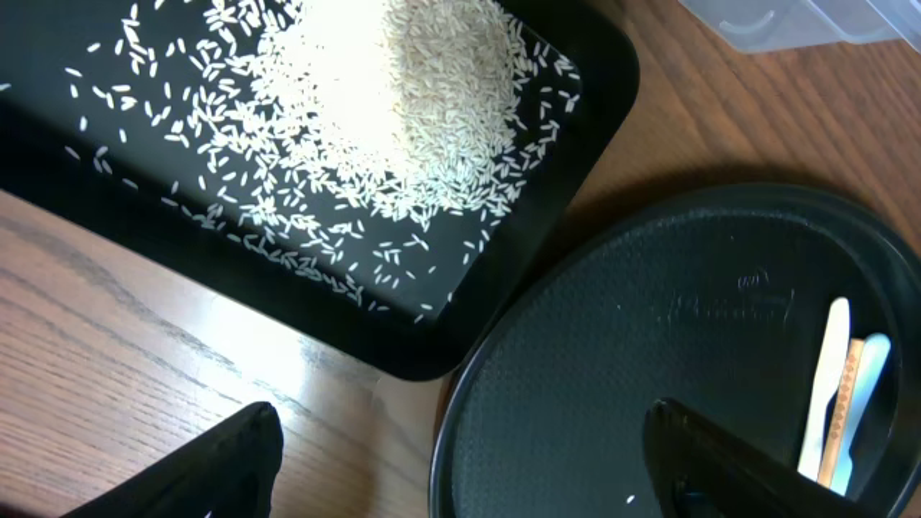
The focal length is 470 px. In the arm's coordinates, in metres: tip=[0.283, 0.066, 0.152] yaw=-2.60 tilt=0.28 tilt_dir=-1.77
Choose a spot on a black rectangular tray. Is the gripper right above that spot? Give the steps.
Black rectangular tray: at (410, 347)
Where the gripper would land: (404, 249)
Gap right in the picture ≈ 0.001 m
Gap up in the picture ≈ -0.051 m
Picture right, in the arm's axes = (cos(yaw), sin(yaw)) = (cos(-2.60), sin(-2.60)) = (-0.857, -0.516)
Picture up, in the arm's axes = (-sin(yaw), cos(yaw)) = (0.516, -0.857)
Move = gap right * picture right + gap up * picture up = 0.001 * (-0.857, -0.516) + (-0.051) * (0.516, -0.857) = (-0.027, 0.043) m
Goal = tip + move = (0.283, 0.066) + (-0.027, 0.043) = (0.256, 0.109) m
Length of the move = sqrt((-0.027)^2 + 0.043^2) = 0.051 m
Lined up (within 0.02 m)? 0.051 >= 0.02, so no
